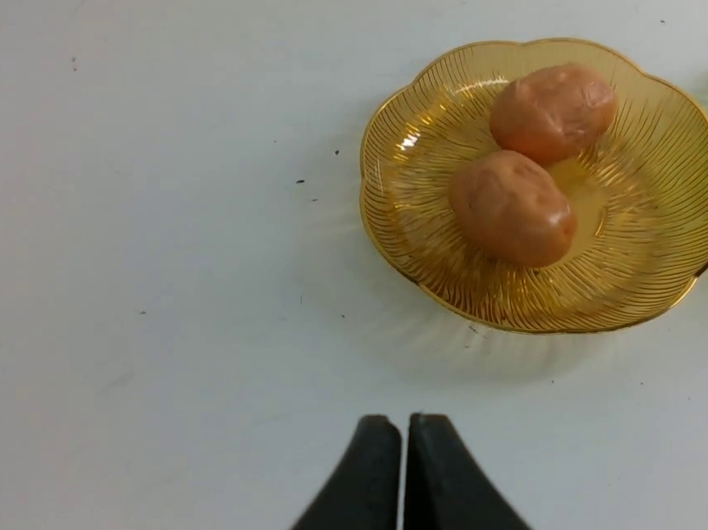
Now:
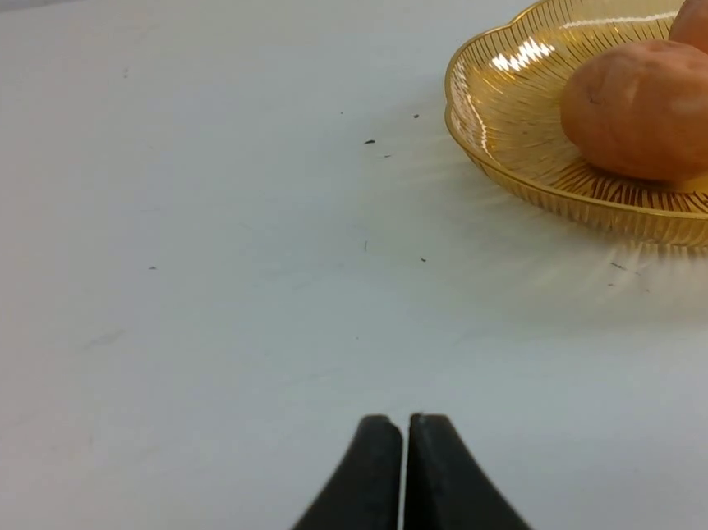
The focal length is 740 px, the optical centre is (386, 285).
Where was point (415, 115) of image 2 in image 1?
[334, 149]
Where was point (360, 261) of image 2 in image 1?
[297, 315]
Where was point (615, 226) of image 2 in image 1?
[472, 312]
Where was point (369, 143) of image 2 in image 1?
[299, 182]
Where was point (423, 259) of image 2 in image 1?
[342, 315]
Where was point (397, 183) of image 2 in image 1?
[322, 232]
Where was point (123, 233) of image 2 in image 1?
[111, 275]
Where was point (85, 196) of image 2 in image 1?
[70, 230]
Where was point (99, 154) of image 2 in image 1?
[70, 177]
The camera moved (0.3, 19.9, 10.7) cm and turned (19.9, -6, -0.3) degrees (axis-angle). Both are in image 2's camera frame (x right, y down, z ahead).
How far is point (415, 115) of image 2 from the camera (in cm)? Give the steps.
Same point in image 1: (334, 149)
Lens distortion: small
Corrected for the turn = (334, 149) rotated by (-19.9, 6, 0.3) degrees = (412, 409)
Shift in y = 409 - 115 = 294 px
Pixels from centre = 409 - 285 = 124 px
Depth = (focal length · move down - pixels from centre · move ahead) / shift = (740 · 19.9 - 124 · 10.7) / 294 = (14726 - 1326.8) / 294 = 13399.2 / 294 = 45.6 cm
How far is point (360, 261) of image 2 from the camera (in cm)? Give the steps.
Same point in image 1: (297, 315)
Lens distortion: small
Corrected for the turn = (297, 315) rotated by (-19.9, 6, 0.3) degrees = (371, 586)
Shift in y = 586 - 261 = 325 px
Pixels from centre = 586 - 285 = 301 px
Depth = (focal length · move down - pixels from centre · move ahead) / shift = (740 · 19.9 - 301 · 10.7) / 325 = (14726 - 3220.7) / 325 = 11505.3 / 325 = 35.4 cm
